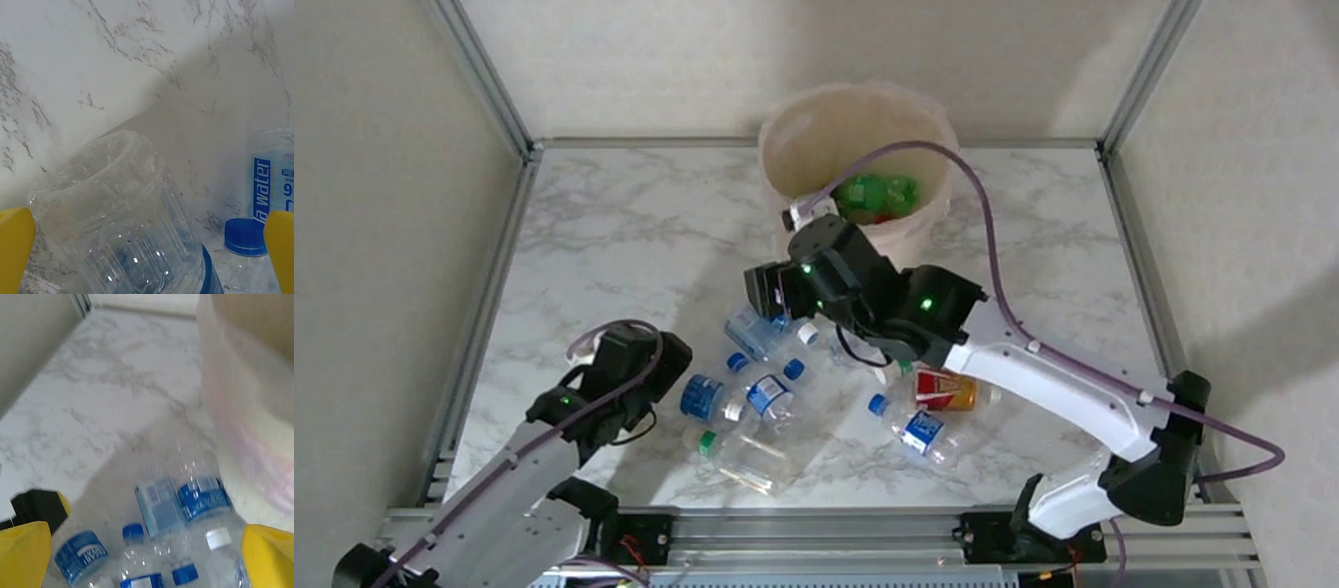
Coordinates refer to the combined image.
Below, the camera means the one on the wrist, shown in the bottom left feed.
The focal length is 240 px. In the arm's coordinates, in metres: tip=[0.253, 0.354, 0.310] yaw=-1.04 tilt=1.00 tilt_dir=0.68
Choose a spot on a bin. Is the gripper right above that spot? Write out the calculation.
Bin: at (273, 416)
Going straight down, the gripper lands at: (191, 574)
Gap right in the picture ~ 0.056 m
Gap up in the picture ~ 0.047 m
Picture right, in the arm's axes = (cos(yaw), sin(yaw)) = (cos(-1.04), sin(-1.04)) = (0.506, -0.862)
Picture up, in the arm's axes = (-sin(yaw), cos(yaw)) = (0.862, 0.506)
Move = gap right * picture right + gap up * picture up = 0.056 * (0.506, -0.862) + 0.047 * (0.862, 0.506) = (0.069, -0.024) m
New position = tip + move = (0.253, 0.354) + (0.069, -0.024) = (0.322, 0.330) m
Length of the move = sqrt(0.069**2 + (-0.024)**2) = 0.073 m
Lined up (within 0.02 m)? 0.073 >= 0.02, so no
